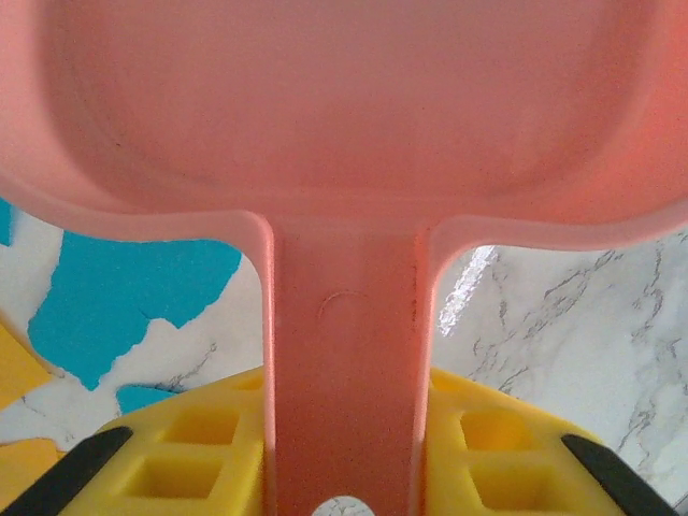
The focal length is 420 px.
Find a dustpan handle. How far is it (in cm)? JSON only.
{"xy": [347, 343], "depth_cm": 6.1}
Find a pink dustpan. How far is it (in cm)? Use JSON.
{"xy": [355, 142], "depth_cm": 9.4}
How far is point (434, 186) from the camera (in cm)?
9.6
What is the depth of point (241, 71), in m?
0.092
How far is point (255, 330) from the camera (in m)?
0.140
